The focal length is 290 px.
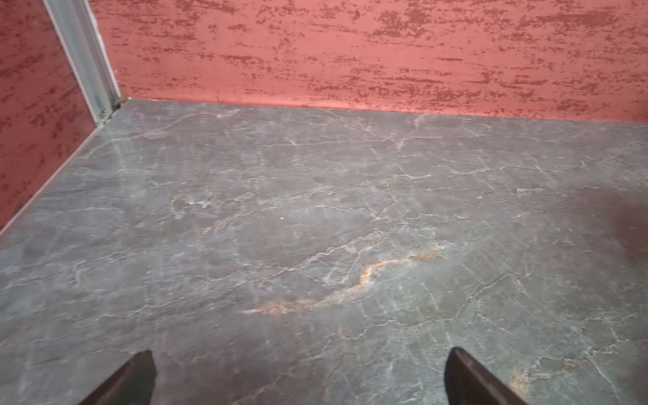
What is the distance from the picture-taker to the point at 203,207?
0.277 m

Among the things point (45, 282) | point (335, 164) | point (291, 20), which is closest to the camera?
point (45, 282)

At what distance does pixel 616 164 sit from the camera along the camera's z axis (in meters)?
0.406

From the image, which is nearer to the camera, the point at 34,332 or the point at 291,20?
the point at 34,332

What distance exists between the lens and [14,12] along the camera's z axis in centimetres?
28.6

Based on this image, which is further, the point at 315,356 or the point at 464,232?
the point at 464,232

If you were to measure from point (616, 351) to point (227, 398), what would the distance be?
0.881ft

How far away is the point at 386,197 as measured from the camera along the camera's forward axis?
1.035ft

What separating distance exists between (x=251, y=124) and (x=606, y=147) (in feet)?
1.601

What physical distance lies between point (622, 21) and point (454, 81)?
0.691ft

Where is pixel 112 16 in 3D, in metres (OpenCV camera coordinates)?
(-0.286, -0.234, 0.368)

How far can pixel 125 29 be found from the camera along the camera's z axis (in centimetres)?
37.9

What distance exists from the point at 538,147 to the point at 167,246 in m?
0.465

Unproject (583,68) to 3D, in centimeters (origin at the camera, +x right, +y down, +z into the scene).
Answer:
(38.0, -18.5, 46.3)

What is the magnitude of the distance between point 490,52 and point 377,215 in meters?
0.315

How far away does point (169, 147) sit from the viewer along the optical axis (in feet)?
1.101

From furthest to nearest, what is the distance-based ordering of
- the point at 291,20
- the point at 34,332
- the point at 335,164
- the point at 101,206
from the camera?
the point at 291,20 → the point at 335,164 → the point at 101,206 → the point at 34,332

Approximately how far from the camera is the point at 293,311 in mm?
216

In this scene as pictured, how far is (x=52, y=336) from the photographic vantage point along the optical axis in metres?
0.182

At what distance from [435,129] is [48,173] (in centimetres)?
51.7

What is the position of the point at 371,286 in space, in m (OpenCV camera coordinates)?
(0.036, 0.062, 0.239)

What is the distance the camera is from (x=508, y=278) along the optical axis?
260 millimetres
